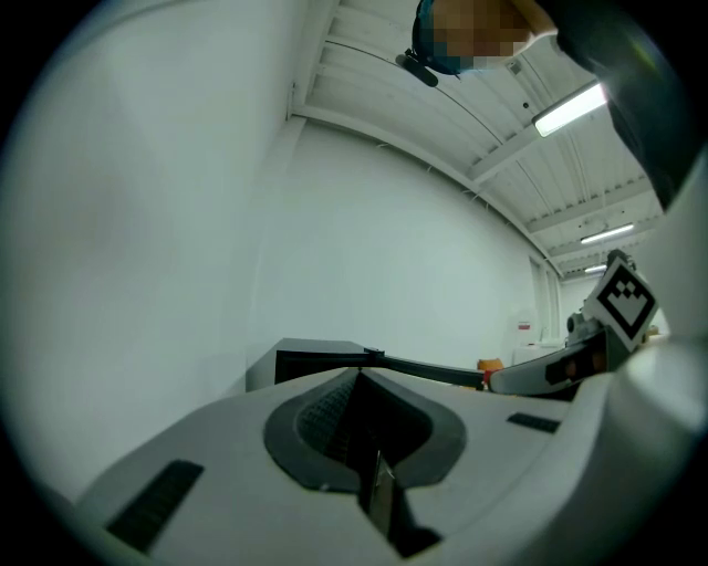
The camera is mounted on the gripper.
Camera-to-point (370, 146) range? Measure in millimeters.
1199 mm
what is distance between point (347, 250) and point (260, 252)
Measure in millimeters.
492 mm
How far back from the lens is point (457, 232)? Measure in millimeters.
1376 mm
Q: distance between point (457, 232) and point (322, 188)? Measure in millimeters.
1228 mm
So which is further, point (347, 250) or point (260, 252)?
point (347, 250)
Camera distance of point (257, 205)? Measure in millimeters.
792 mm
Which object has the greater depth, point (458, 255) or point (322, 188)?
point (458, 255)
